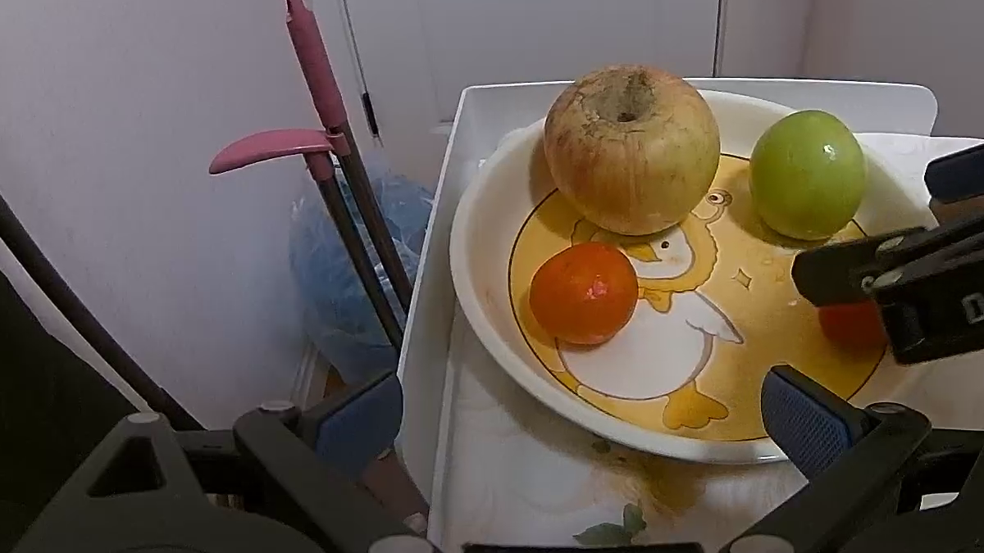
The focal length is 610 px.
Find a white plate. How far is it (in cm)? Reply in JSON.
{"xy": [475, 309], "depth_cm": 20.4}
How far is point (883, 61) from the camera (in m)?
0.890
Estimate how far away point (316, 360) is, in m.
1.084
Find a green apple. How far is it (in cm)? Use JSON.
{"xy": [808, 174], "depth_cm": 24.2}
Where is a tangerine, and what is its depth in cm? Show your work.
Position in the image: (581, 291)
Endpoints: (534, 321), (635, 270)
Span in the image = sqrt((635 - 534)^2 + (321 - 270)^2) = 113 px
True span ≈ 4.0 cm
Depth = focal length * true span / span in the image = 610 * 4.0 / 113 = 21.6 cm
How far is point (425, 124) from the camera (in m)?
1.349
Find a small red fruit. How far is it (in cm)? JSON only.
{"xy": [849, 324], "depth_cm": 21.3}
